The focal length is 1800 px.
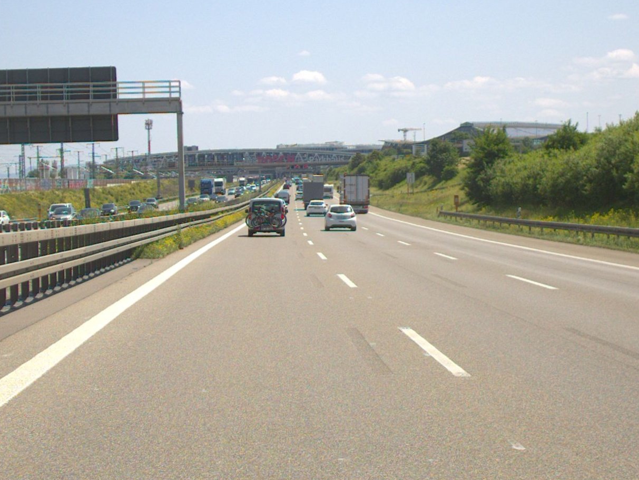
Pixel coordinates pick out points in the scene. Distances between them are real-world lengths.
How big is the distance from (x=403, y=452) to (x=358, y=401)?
3.08 meters

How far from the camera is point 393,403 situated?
14.2 m

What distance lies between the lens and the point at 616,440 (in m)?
12.1

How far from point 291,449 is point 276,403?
107 inches

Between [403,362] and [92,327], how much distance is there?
580cm

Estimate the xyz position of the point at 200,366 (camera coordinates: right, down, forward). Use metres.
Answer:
(-1.14, 1.20, 17.25)

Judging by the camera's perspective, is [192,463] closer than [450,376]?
Yes

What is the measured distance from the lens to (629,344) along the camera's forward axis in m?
20.2

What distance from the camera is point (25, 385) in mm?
15276

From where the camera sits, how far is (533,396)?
48.3ft

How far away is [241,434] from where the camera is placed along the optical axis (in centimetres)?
1223

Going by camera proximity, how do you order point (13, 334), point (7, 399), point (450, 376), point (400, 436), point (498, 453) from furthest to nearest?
1. point (13, 334)
2. point (450, 376)
3. point (7, 399)
4. point (400, 436)
5. point (498, 453)

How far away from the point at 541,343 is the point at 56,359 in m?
5.59

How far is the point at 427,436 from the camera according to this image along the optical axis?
12.2 m

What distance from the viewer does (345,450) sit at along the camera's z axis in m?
11.5

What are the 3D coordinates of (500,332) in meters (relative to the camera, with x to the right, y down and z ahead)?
(2.21, 1.12, 22.16)

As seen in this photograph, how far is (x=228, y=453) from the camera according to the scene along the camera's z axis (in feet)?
36.8

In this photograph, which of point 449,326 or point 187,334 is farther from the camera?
point 449,326

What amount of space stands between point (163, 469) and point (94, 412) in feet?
9.81

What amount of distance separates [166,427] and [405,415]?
192cm

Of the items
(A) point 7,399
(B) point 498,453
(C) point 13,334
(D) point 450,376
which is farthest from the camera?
(C) point 13,334

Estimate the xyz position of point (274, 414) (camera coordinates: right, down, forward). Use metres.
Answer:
(-0.34, 1.29, 13.46)

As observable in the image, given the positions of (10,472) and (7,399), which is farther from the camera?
(7,399)
